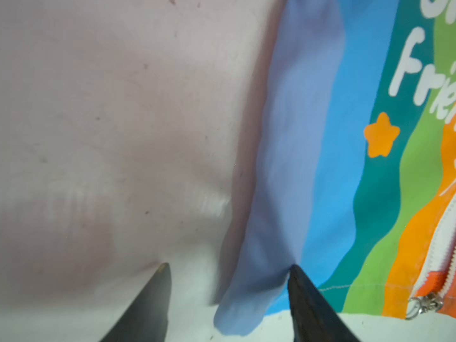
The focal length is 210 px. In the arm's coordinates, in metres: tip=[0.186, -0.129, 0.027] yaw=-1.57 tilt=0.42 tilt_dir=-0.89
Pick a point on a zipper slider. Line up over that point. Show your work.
Zipper slider: pixel (425, 304)
Where the gripper would land: (216, 255)
Offset right in the image: about 0.178 m
Offset up in the image: about -0.081 m
Image right, in the arm's axes = (cos(yaw), sin(yaw)) = (cos(-1.57), sin(-1.57)) = (0.001, -1.000)
Image up, in the arm's axes = (-sin(yaw), cos(yaw)) = (1.000, 0.001)
Move = offset right * image right + offset up * image up = 0.178 * (0.001, -1.000) + (-0.081) * (1.000, 0.001) = (-0.081, -0.178) m
Goal = tip + move = (0.186, -0.129) + (-0.081, -0.178) = (0.105, -0.307) m
Length of the move = sqrt((-0.081)^2 + (-0.178)^2) = 0.196 m
Lined up already (within 0.02 m)? 0.196 >= 0.02, so no
